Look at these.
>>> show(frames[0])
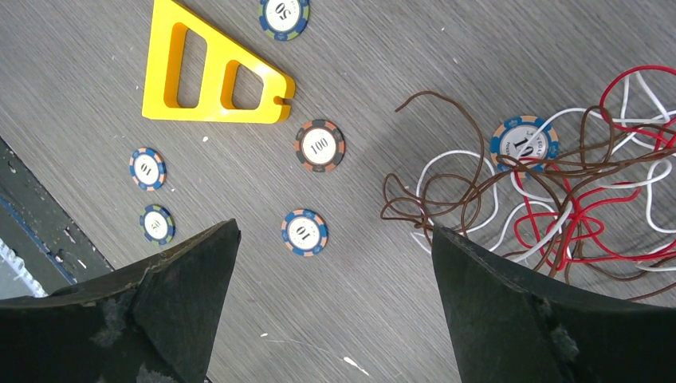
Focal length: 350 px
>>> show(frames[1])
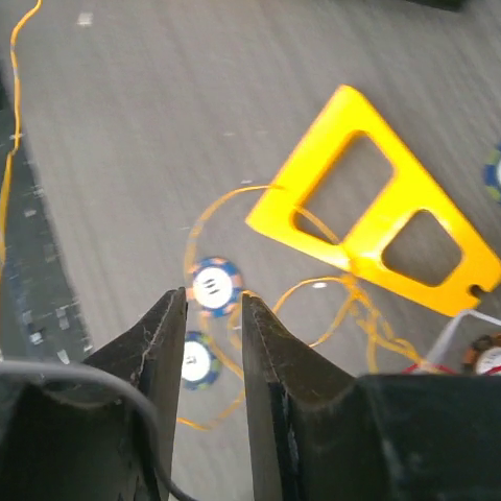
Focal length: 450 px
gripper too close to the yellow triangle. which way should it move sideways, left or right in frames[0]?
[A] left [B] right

[B] right

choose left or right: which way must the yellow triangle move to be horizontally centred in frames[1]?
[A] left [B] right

[A] left

